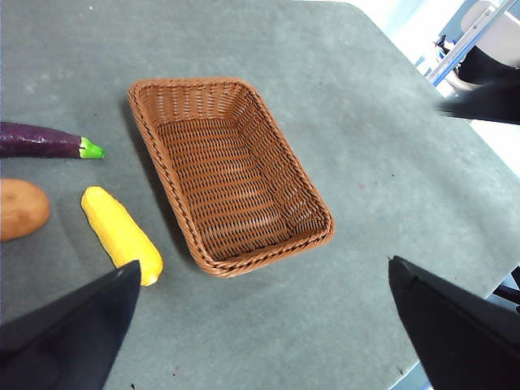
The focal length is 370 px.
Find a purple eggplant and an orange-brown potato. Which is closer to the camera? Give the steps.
Purple eggplant: pixel (41, 140), depth ≈ 43.3 cm
Orange-brown potato: pixel (20, 210), depth ≈ 35.9 cm
Depths: 35.9 < 43.3
Answer: orange-brown potato
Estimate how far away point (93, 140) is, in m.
0.493
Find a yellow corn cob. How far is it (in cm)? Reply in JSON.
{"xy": [120, 234], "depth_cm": 39.0}
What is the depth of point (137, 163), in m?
0.497
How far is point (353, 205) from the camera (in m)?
0.592
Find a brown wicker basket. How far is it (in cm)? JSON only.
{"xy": [228, 162], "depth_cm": 54.8}
